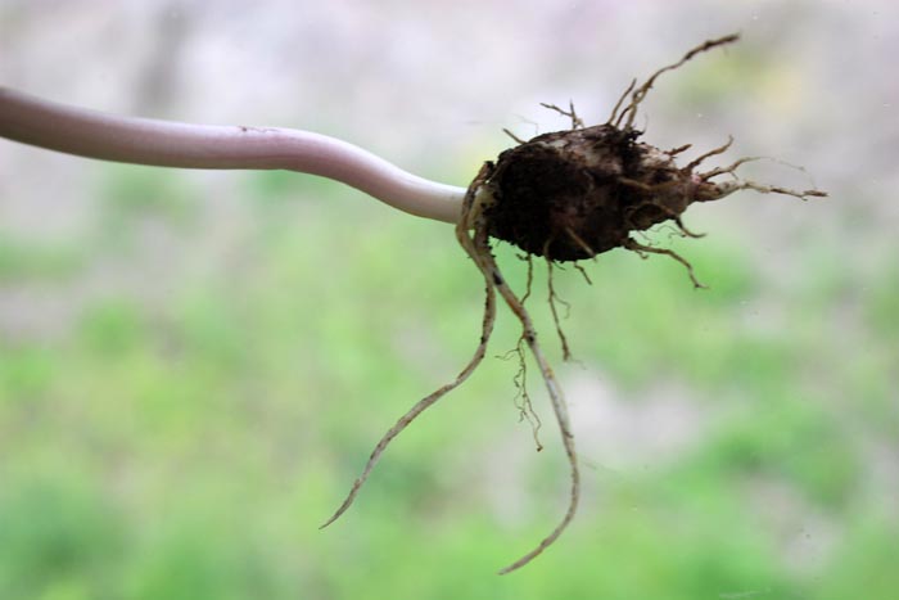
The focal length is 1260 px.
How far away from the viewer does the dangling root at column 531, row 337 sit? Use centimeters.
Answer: Depth: 16.6 cm.
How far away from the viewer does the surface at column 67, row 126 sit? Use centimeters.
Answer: Depth: 15.1 cm.
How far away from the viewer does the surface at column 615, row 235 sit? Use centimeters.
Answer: Depth: 16.3 cm.
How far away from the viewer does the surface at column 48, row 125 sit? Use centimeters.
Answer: Depth: 15.0 cm.
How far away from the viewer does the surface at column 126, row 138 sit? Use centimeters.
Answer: Depth: 15.4 cm.
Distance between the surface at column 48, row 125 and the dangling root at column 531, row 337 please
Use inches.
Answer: Just about 2.6 in.
